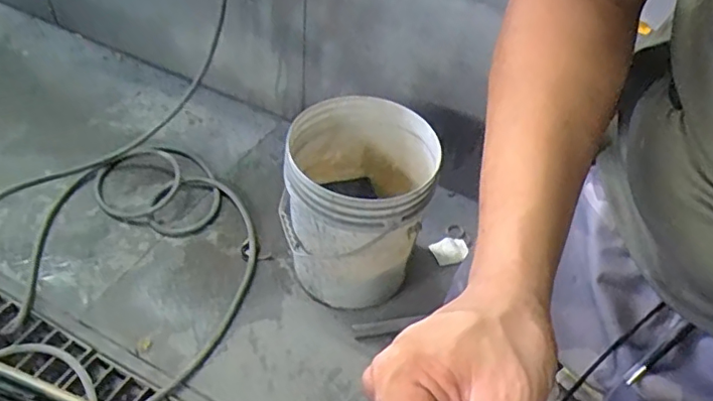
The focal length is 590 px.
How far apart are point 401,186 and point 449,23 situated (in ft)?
1.249

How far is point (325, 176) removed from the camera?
1.292m

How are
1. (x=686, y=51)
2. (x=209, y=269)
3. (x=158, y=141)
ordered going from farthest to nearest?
(x=158, y=141), (x=209, y=269), (x=686, y=51)

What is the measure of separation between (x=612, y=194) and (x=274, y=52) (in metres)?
1.218

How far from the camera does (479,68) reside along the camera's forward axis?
4.402 feet

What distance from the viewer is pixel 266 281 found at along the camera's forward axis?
1.279 metres

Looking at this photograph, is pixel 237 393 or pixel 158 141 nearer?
pixel 237 393

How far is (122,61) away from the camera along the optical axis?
4.756 feet

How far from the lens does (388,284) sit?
1.262 m

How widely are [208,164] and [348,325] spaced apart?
54.2 centimetres

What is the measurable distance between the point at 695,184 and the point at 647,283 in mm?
116

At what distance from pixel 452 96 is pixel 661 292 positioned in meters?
0.959

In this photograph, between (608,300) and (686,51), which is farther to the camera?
(608,300)

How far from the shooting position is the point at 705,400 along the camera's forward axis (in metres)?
0.430

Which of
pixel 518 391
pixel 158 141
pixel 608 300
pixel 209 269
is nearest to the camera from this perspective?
pixel 518 391

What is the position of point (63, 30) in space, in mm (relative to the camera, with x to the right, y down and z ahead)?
(-639, -371, 1281)

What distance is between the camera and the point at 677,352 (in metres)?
0.453

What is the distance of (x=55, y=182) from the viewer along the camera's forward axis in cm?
122.0

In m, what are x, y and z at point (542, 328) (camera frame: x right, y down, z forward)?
(0.086, 0.059, 0.271)

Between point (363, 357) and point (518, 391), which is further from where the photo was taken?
point (363, 357)

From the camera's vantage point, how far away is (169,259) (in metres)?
1.280

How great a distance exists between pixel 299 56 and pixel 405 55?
35.5 cm

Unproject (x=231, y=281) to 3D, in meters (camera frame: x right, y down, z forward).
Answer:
(-0.271, 0.175, 1.268)
